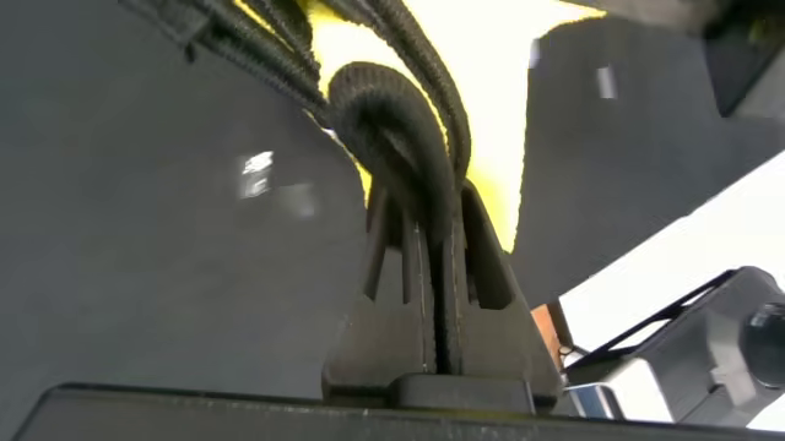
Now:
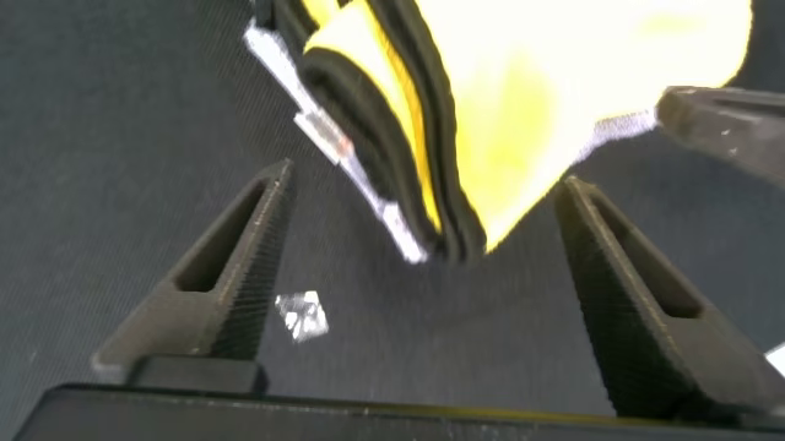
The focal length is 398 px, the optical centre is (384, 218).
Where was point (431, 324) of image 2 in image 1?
hidden
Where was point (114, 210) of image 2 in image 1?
[164, 109]
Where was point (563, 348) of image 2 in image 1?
hidden
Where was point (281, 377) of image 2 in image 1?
[282, 243]
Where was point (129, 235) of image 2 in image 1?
[174, 129]
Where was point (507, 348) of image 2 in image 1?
hidden
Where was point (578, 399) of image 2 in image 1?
hidden
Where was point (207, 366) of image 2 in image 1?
on the gripper
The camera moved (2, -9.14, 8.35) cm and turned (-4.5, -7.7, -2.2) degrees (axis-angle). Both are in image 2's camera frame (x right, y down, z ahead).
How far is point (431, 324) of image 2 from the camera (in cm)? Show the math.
Match in image 1: hidden, so can't triangulate
Estimated depth ≈ 22.4 cm
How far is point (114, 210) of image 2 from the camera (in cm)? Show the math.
Match in image 1: (164, 109)
Lens distortion: small
Without the rotation = (164, 109) rotated by (4.5, 7.7, 2.2) degrees = (230, 75)
Parallax in y = 75 - 210 = -135 px
Pixels from centre = 75 - 218 = -143 px
Depth = (focal length · move down - pixels from centre · move ahead) / parallax = (398 · (-9.14) - (-143) · 8.35) / (-135) = (-3637.72 - (-1194.05)) / (-135) = -2443.67 / (-135) = 18.1 cm
